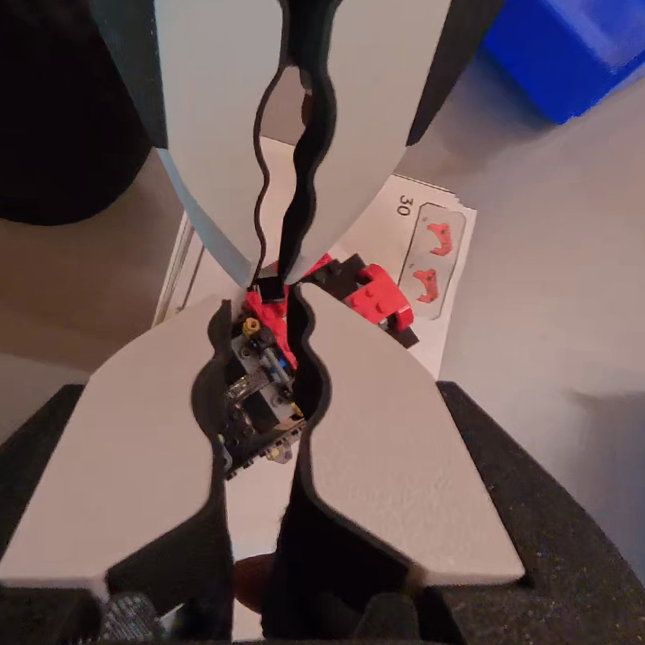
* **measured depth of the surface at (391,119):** 13.0 cm
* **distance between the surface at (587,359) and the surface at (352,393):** 21.0 cm
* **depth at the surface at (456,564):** 6.6 cm
